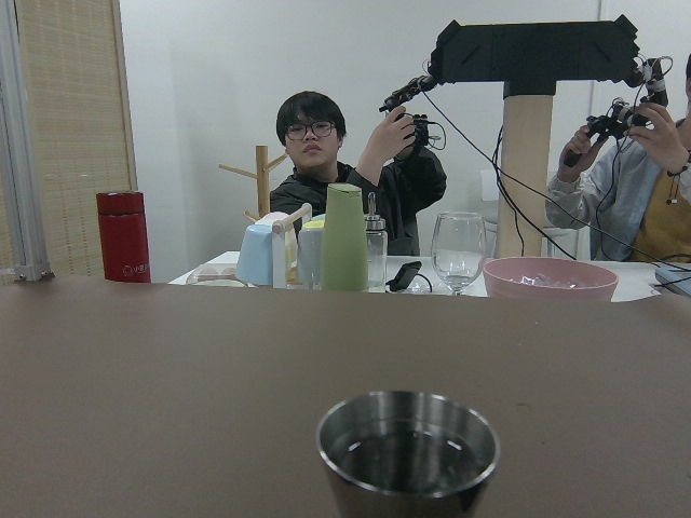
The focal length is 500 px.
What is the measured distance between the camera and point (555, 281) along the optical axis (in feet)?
2.778

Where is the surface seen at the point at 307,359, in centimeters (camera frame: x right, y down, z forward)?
(-3.5, 8.8, 45.1)

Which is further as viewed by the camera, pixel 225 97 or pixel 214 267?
pixel 225 97

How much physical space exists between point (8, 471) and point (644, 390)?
17.58 inches

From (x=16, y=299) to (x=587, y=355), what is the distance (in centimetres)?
64.6

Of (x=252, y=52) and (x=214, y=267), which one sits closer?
(x=214, y=267)

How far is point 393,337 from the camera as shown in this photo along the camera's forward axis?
0.504m

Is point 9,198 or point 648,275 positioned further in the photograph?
point 648,275

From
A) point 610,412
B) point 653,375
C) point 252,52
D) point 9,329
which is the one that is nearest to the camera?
point 610,412

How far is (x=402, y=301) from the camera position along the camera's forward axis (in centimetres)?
61.2

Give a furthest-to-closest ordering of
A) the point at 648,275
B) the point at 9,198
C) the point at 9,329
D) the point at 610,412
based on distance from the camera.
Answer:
the point at 648,275
the point at 9,198
the point at 9,329
the point at 610,412

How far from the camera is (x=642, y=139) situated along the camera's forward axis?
1.156 metres

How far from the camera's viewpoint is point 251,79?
246.1 centimetres

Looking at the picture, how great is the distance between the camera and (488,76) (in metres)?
1.125

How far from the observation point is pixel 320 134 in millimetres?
1376

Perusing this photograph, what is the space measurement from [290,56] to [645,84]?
169.0 centimetres

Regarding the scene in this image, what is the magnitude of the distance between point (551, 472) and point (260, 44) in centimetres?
248.1

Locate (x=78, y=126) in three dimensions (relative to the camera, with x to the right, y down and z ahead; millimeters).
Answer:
(-837, -423, 1567)

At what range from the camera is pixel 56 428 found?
13.48 inches

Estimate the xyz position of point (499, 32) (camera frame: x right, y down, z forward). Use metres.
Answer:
(0.336, -0.503, 1.100)

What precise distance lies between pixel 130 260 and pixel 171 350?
30.5cm

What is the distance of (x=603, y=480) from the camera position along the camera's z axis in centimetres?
28.8

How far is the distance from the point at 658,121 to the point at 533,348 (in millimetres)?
921
